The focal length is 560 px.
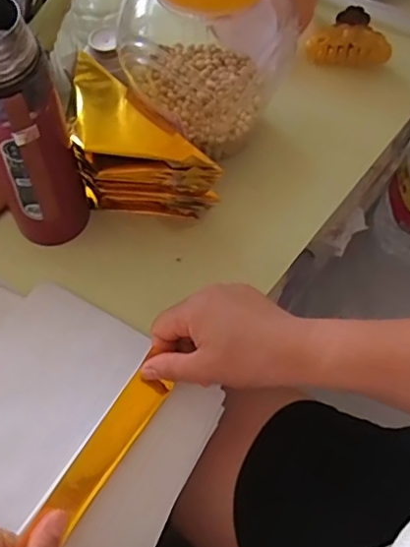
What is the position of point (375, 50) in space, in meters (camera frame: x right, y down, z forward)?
(0.176, -0.232, 0.590)

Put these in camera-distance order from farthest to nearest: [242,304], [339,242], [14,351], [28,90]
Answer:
[339,242], [14,351], [242,304], [28,90]

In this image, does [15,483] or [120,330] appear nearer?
[15,483]

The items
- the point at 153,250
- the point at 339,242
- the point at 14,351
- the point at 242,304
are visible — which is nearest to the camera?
the point at 242,304

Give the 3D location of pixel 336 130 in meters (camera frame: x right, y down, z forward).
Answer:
(0.128, -0.140, 0.554)

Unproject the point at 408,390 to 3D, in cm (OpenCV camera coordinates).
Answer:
(13.3, 7.7, 37.7)

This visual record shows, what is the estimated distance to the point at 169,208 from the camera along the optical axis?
51.5cm

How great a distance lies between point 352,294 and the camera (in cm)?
119.0

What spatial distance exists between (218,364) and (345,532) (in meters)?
0.244

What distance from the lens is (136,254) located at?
0.502 metres

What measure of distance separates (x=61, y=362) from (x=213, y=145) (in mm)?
237

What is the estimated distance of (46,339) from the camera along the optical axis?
0.458 m

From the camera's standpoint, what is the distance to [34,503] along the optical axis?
391mm

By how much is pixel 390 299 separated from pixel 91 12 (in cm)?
85.4

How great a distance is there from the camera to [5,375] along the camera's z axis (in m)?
0.445

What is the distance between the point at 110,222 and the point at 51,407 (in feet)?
0.571

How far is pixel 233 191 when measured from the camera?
1.708ft

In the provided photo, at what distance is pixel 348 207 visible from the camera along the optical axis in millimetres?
581

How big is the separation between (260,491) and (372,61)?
0.447 metres

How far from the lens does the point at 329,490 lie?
511mm

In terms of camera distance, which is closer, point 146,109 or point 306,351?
point 306,351

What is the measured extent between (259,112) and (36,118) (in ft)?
0.752

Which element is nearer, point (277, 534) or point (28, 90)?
point (28, 90)
